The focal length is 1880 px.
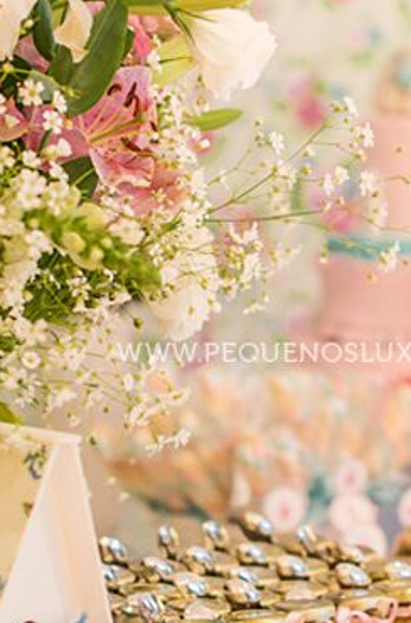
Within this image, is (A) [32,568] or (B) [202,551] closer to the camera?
(A) [32,568]

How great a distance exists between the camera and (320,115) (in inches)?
181

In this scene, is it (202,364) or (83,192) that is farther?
(202,364)

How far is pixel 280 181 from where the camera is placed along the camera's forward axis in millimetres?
1338

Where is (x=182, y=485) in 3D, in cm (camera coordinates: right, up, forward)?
(-3, -23, 253)

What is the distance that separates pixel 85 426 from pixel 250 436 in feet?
2.81

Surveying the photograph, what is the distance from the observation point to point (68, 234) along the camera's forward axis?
3.80 ft

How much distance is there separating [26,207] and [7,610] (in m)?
0.25

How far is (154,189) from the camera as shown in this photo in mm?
1290

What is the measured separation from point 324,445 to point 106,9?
1421 millimetres

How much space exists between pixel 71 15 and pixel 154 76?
0.07m

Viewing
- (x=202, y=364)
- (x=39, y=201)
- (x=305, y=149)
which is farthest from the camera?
(x=202, y=364)

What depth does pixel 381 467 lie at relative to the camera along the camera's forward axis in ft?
8.52

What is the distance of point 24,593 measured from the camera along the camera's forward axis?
120 cm

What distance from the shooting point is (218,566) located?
5.17 feet

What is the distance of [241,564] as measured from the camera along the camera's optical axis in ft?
5.24

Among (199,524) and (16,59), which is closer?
(16,59)

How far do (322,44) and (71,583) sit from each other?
11.2 feet

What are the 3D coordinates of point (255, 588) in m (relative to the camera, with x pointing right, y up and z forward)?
(0.04, -0.22, 1.48)

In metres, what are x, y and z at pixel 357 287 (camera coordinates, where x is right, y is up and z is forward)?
(0.26, 0.04, 3.24)

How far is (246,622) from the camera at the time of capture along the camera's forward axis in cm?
139

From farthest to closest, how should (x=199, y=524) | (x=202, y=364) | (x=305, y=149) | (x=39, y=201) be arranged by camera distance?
(x=202, y=364) → (x=199, y=524) → (x=305, y=149) → (x=39, y=201)

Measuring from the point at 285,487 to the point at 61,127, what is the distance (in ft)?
4.45
